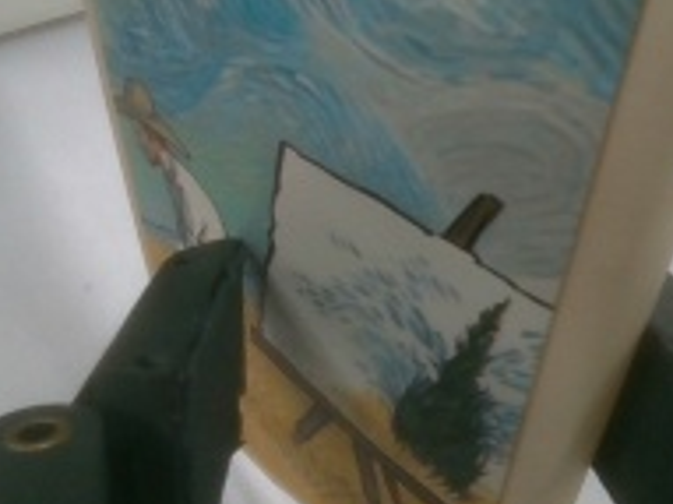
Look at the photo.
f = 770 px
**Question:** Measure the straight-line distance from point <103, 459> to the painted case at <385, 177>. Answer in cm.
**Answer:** It comes to 3.7 centimetres.

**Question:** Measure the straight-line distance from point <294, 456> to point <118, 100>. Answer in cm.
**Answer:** It comes to 6.1 centimetres.

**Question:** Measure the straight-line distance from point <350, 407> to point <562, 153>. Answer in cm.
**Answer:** It comes to 4.7 centimetres.

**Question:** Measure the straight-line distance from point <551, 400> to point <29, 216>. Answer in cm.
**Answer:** It comes to 18.9 centimetres.

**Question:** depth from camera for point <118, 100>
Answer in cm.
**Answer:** That's 11.3 centimetres.

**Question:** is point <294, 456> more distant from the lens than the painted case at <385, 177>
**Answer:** Yes.

